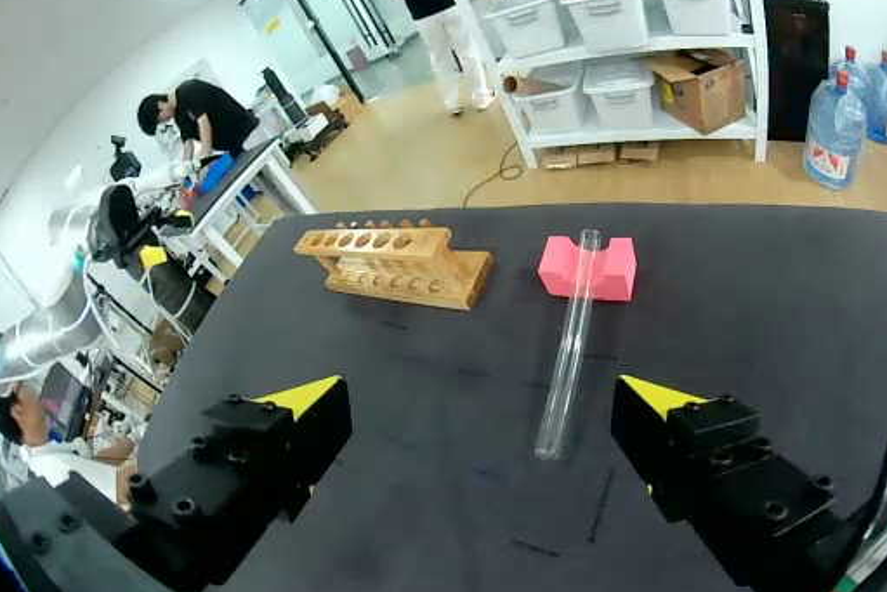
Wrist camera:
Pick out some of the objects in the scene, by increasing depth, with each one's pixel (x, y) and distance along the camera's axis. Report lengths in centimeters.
pink foam block: [613, 273], 28.6 cm
wooden test tube rack: [408, 264], 38.9 cm
white metal shelf: [662, 39], 106.4 cm
brown cardboard box: [703, 89], 112.9 cm
white plastic bin: [620, 92], 133.9 cm
white metal shelf: [663, 127], 139.2 cm
brown cardboard box: [646, 150], 153.0 cm
white plastic bin: [554, 111], 155.8 cm
brown cardboard box: [592, 153], 167.9 cm
brown cardboard box: [554, 158], 177.5 cm

